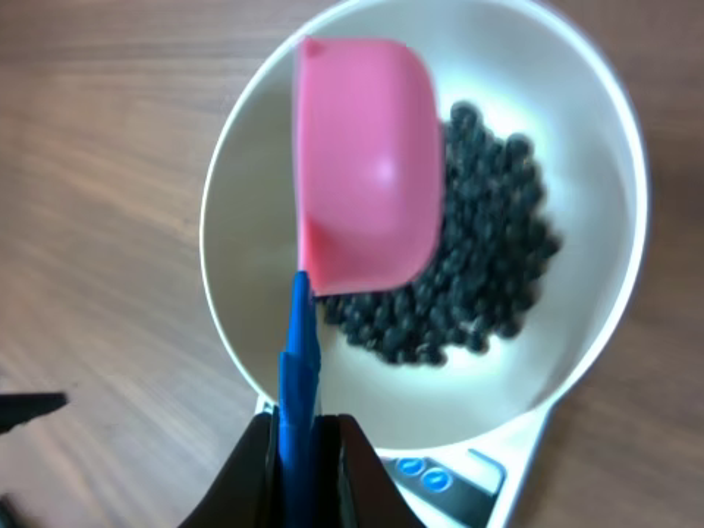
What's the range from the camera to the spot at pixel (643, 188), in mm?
133 mm
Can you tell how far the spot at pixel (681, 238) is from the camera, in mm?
217 mm
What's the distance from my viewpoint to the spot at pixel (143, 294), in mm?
390 mm
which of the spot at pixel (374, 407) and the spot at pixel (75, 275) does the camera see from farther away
the spot at pixel (75, 275)
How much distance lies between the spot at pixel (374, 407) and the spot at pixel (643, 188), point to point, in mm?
124 mm
